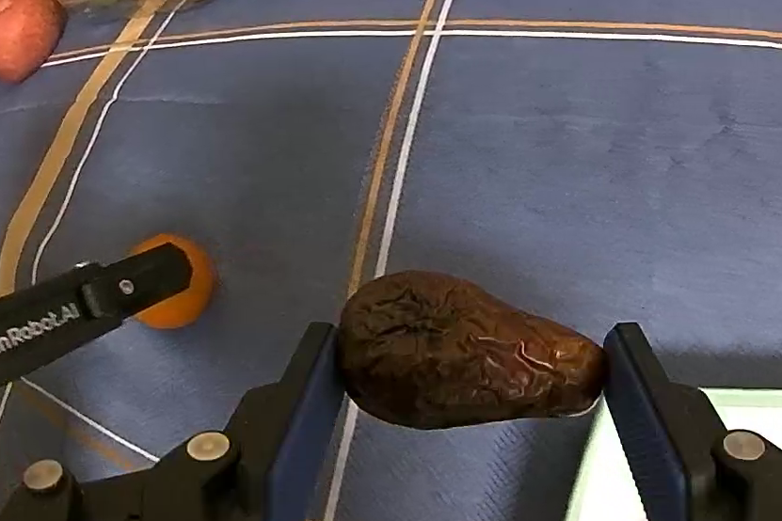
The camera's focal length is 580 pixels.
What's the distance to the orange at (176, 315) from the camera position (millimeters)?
210 millimeters
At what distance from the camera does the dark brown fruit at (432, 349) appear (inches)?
4 inches
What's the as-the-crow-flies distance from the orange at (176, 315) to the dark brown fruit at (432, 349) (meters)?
0.16 meters
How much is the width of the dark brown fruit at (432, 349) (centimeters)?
3 centimeters
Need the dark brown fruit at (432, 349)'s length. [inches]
2 inches
